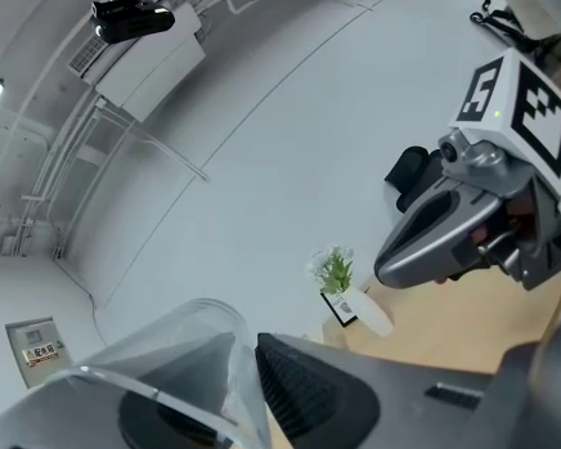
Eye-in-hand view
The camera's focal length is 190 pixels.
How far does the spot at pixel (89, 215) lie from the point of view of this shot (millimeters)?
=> I'd say 1313 millimeters.
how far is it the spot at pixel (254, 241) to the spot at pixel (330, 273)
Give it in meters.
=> Around 0.679 meters.
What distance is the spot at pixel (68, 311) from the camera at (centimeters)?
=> That's 93.1 centimeters.
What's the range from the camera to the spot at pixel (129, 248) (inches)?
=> Roughly 48.7 inches from the viewpoint.
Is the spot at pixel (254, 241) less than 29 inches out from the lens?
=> no
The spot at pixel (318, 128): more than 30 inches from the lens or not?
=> yes
